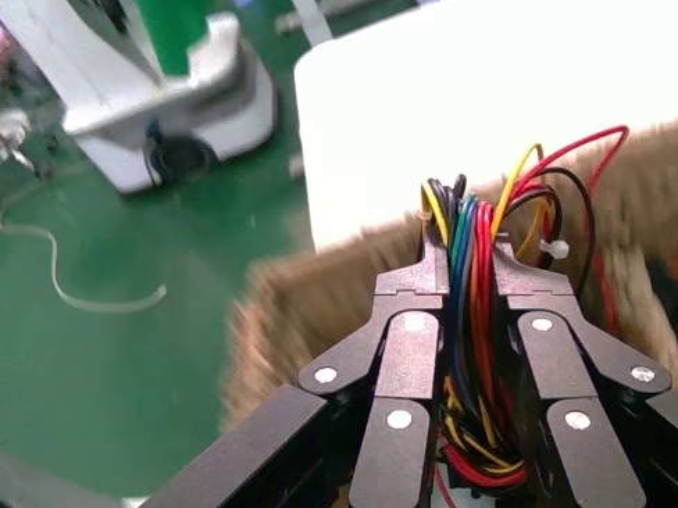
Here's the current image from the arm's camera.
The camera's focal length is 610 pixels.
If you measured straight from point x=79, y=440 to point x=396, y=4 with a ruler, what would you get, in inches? roughly 71.8 in
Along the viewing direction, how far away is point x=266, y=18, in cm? roughly 274.1 cm
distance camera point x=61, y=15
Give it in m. roughly 1.672 m
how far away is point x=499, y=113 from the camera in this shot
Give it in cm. roughly 64.8 cm
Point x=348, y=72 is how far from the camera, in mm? roughly 824 mm
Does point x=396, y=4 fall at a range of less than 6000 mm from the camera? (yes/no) yes
